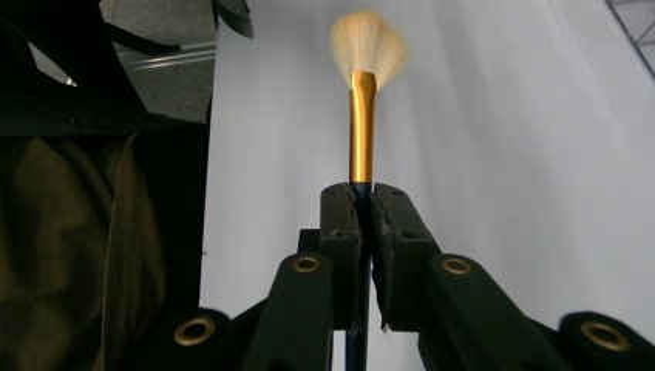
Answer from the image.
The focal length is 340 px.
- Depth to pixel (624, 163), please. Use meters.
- Around 0.198 m
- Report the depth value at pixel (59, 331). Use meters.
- Around 0.242 m
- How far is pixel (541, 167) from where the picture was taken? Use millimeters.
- Around 203 mm
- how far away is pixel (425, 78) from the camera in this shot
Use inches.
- Around 9.5 in
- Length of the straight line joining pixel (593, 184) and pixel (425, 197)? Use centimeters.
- Around 9.7 cm
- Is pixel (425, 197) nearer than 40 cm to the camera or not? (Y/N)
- Y
